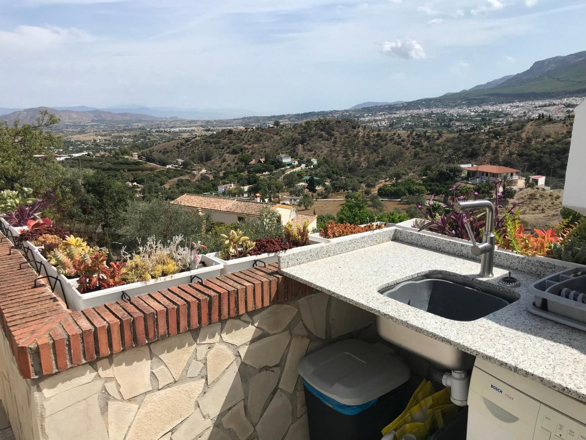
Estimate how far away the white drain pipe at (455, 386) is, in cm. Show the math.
Edge pixels: (456, 370), (456, 405)
Physical size ~ 14.3 cm
Size in the image = 405 - 370 = 35 px
Focal length ~ 400 px
Distance = focal length * physical size / size in the image = 400 * 14.3 / 35 = 163.4 cm
